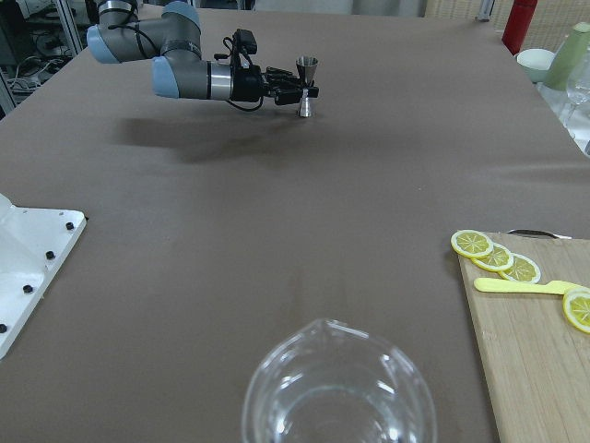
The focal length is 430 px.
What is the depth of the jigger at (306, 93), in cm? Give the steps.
Real size ≈ 12.1 cm
Endpoints: (306, 56), (306, 116)
Size in the image = 116 − 56 = 60 px
Distance = focal length × real size ÷ size in the image = 430 × 12.1 ÷ 60 = 86.7 cm
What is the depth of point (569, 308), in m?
0.535
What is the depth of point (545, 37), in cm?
190.2
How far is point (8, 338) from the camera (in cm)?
51.2
